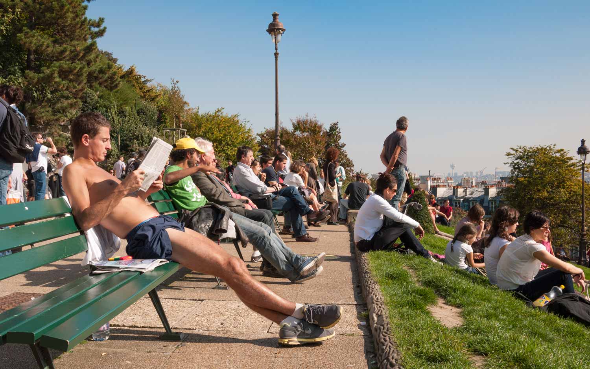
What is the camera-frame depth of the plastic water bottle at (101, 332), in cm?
318.9
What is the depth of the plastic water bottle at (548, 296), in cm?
507.4
